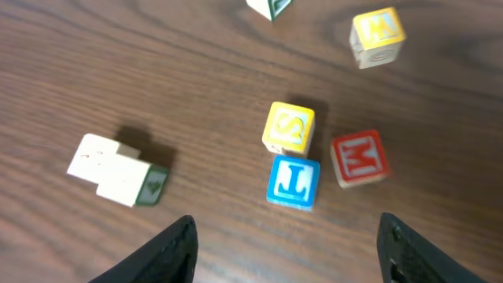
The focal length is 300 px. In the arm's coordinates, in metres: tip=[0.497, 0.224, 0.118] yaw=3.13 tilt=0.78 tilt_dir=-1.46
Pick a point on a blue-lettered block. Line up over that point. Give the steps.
Blue-lettered block: pixel (294, 181)
Going straight down, the gripper lands at: (303, 238)
Error right in the image ≈ -0.003 m
Error up in the image ≈ 0.034 m
Image right, in the arm's axes = (cos(yaw), sin(yaw)) = (cos(3.13), sin(3.13)) = (-1.000, 0.012)
Image up, in the arm's axes = (-sin(yaw), cos(yaw)) = (-0.012, -1.000)
Move = error right × image right + error up × image up = -0.003 × (-1.000, 0.012) + 0.034 × (-0.012, -1.000) = (0.003, -0.034) m
Target = tip + move = (0.497, 0.224) + (0.003, -0.034) = (0.500, 0.190) m
Length of the move = √(0.003² + (-0.034)²) = 0.034 m
Lined up before moving (within 0.02 m)? 0.034 ≥ 0.02, so no
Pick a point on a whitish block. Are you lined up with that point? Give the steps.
Whitish block: pixel (132, 183)
Going straight down, the gripper lands at: (303, 238)
Error right in the image ≈ -0.114 m
Error up in the image ≈ 0.034 m
Image right, in the arm's axes = (cos(yaw), sin(yaw)) = (cos(3.13), sin(3.13)) = (-1.000, 0.012)
Image up, in the arm's axes = (-sin(yaw), cos(yaw)) = (-0.012, -1.000)
Move = error right × image right + error up × image up = -0.114 × (-1.000, 0.012) + 0.034 × (-0.012, -1.000) = (0.114, -0.035) m
Target = tip + move = (0.497, 0.224) + (0.114, -0.035) = (0.611, 0.189) m
Length of the move = √(0.114² + (-0.035)²) = 0.119 m
Lined up (within 0.02 m)? 0.119 ≥ 0.02, so no
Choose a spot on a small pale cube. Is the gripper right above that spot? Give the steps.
Small pale cube: pixel (271, 4)
Going straight down, the gripper lands at: (303, 238)
Error right in the image ≈ -0.022 m
Error up in the image ≈ 0.183 m
Image right, in the arm's axes = (cos(yaw), sin(yaw)) = (cos(3.13), sin(3.13)) = (-1.000, 0.012)
Image up, in the arm's axes = (-sin(yaw), cos(yaw)) = (-0.012, -1.000)
Move = error right × image right + error up × image up = -0.022 × (-1.000, 0.012) + 0.183 × (-0.012, -1.000) = (0.020, -0.183) m
Target = tip + move = (0.497, 0.224) + (0.020, -0.183) = (0.517, 0.041) m
Length of the move = √(0.020² + (-0.183)²) = 0.184 m
Lined up (within 0.02 m)? 0.184 ≥ 0.02, so no
